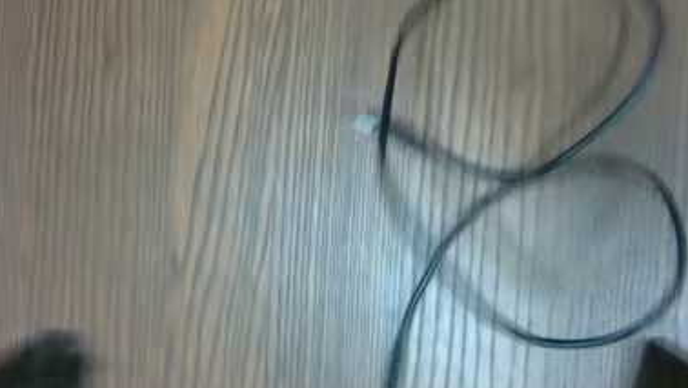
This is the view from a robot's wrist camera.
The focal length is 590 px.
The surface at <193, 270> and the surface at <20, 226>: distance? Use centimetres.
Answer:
Estimated: 14.3 centimetres.
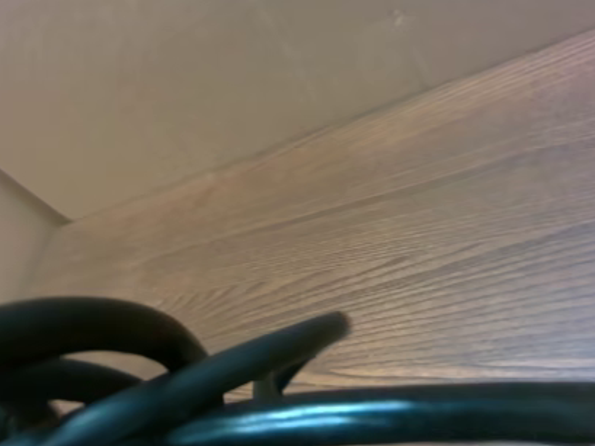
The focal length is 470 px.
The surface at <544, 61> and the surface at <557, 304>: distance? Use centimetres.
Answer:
Estimated: 30.3 centimetres.
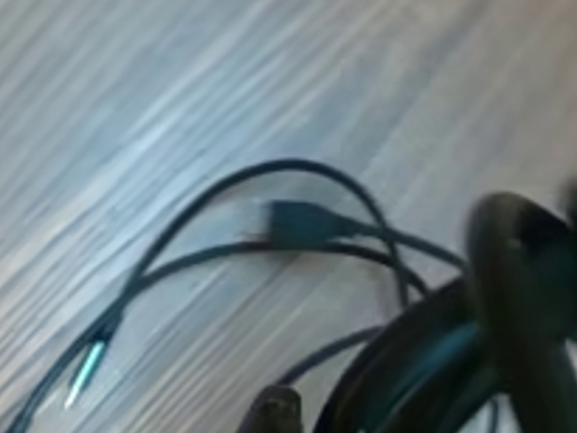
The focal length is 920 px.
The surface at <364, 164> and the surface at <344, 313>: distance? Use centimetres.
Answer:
Estimated: 6.8 centimetres.
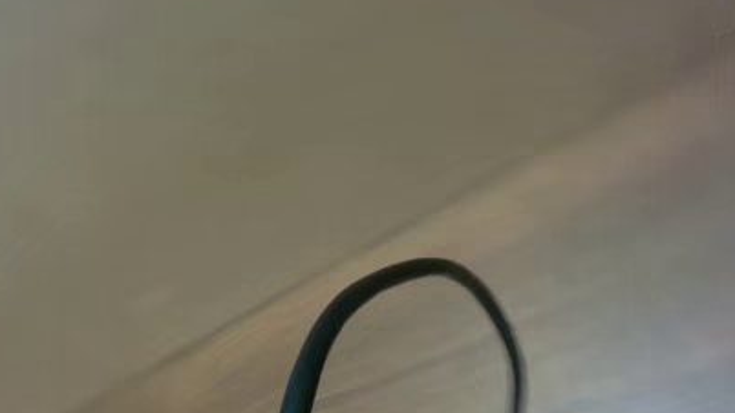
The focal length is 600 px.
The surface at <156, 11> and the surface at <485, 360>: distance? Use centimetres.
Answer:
Estimated: 41.6 centimetres.
